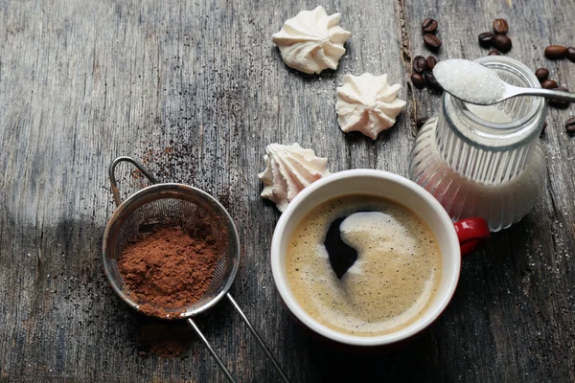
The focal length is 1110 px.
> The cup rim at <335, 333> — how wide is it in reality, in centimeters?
Probably around 9.0cm.
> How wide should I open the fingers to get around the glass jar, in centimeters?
6.7cm, roughly.
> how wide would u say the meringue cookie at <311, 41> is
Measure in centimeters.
Somewhere near 4.1cm.
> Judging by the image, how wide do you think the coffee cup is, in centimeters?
Best guess: 8.7cm.
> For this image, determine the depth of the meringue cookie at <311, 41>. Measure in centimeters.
I'd estimate 62.0cm.
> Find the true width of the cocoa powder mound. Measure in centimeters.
Close to 5.2cm.
